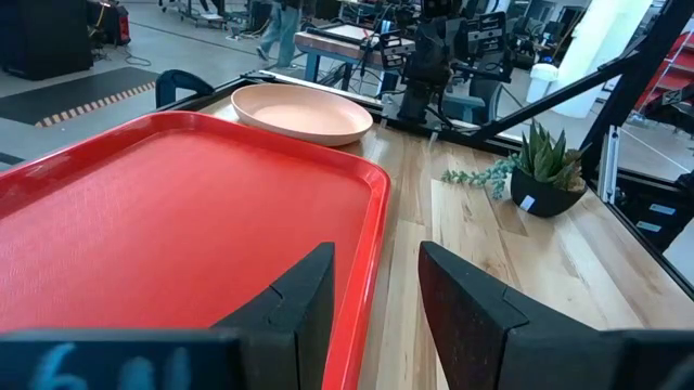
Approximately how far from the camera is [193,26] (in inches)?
198.13

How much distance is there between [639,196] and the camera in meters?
0.680

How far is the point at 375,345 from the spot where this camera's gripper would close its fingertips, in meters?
0.191

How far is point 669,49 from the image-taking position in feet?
1.955

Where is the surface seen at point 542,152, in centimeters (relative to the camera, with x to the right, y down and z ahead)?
(26.7, -6.3, 48.3)

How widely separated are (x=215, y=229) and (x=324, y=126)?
36.2 centimetres

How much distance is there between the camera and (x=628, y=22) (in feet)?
12.249

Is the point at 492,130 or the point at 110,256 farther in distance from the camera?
the point at 492,130

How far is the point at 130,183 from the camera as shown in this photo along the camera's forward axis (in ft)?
1.255

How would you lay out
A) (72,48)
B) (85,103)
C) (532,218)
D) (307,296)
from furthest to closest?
1. (72,48)
2. (85,103)
3. (532,218)
4. (307,296)

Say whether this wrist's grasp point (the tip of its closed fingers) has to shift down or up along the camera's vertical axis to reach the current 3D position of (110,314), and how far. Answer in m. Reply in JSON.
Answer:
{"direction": "down", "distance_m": 0.064}

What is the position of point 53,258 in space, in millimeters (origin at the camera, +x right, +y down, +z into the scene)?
(-237, 48, 278)

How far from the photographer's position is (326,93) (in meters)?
0.735

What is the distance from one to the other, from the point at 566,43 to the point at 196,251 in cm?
520.2

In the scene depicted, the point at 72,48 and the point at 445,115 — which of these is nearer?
the point at 445,115

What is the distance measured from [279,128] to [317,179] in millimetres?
123

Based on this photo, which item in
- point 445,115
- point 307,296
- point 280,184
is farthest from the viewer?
point 445,115

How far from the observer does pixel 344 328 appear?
0.269 meters

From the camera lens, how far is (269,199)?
1.352ft

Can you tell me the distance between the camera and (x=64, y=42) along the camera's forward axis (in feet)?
8.947

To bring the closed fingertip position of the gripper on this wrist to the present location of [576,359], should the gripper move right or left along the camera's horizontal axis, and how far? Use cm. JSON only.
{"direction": "right", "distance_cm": 1.9}

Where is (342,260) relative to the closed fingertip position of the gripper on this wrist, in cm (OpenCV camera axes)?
(-1.7, 4.3, 23.9)

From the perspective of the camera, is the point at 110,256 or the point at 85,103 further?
the point at 85,103

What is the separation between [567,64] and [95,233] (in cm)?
502.8

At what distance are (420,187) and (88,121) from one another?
252.9cm

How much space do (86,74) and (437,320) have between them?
3740 mm

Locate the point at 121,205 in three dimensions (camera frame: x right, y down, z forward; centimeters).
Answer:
(-22.8, 0.7, 35.0)
